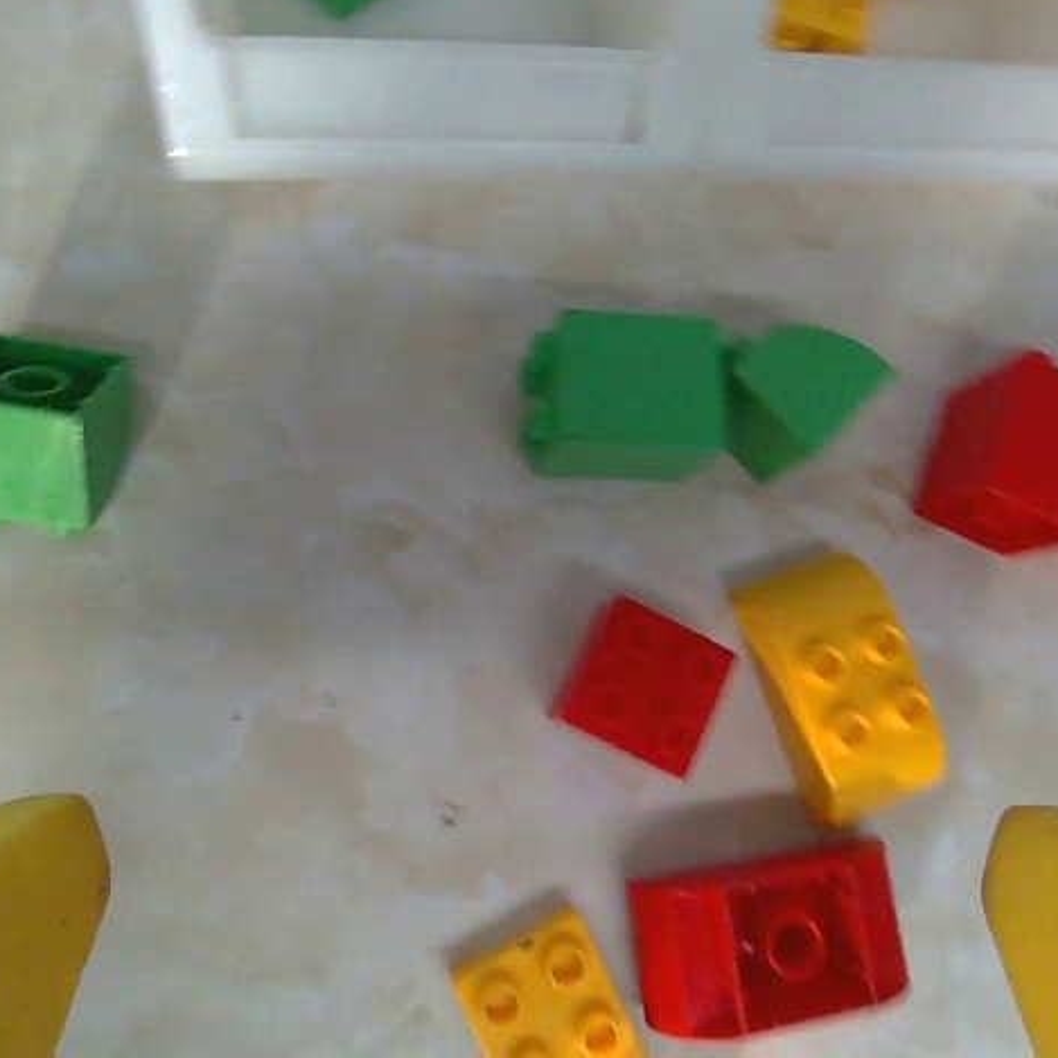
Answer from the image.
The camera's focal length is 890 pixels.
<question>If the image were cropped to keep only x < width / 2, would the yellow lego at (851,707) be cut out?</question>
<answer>yes</answer>
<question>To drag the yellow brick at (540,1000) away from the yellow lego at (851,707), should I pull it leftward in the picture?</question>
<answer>yes</answer>
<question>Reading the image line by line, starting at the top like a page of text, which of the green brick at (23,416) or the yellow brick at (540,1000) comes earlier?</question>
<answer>the green brick</answer>
